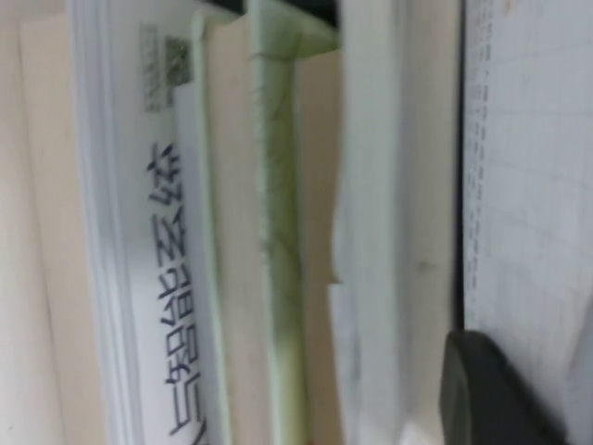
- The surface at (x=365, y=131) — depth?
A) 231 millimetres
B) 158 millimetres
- B) 158 millimetres
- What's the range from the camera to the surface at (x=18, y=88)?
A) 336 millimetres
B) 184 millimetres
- B) 184 millimetres
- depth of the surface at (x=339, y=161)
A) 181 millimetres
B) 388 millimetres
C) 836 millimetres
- A) 181 millimetres
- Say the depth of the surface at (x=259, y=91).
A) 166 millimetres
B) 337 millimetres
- A) 166 millimetres
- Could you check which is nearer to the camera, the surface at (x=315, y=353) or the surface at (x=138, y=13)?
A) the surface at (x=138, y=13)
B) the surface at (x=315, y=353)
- A) the surface at (x=138, y=13)
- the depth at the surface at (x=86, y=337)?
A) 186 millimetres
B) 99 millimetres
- A) 186 millimetres
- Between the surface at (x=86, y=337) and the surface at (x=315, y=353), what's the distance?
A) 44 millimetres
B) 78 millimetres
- B) 78 millimetres
